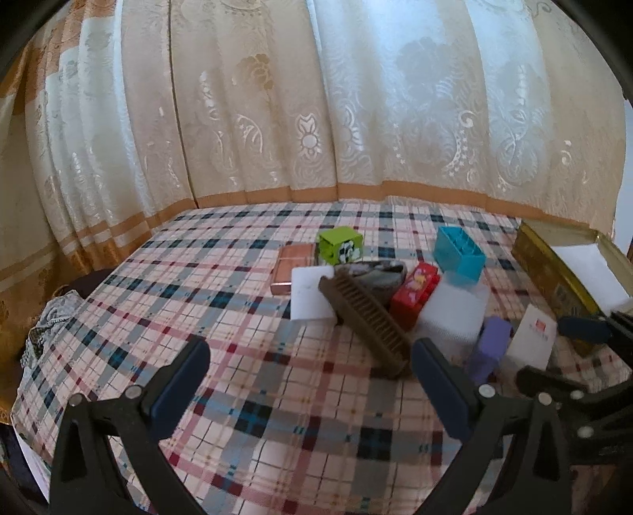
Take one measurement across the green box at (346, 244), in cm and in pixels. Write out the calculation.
Actual size ≈ 4.9 cm
Edge pixels: (319, 248), (362, 242)
Size in the image = √((362 − 319)² + (248 − 242)²) = 43 px
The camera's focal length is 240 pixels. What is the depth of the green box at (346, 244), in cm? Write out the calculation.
Distance = focal length × actual size / size in the image = 240 × 4.9 / 43 = 27.3 cm
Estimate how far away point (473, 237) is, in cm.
29.1
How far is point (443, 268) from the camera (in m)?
0.237
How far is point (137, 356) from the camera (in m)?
0.182
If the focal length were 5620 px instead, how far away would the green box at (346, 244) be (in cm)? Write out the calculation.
Distance = focal length × actual size / size in the image = 5620 × 4.9 / 43 = 640.4 cm
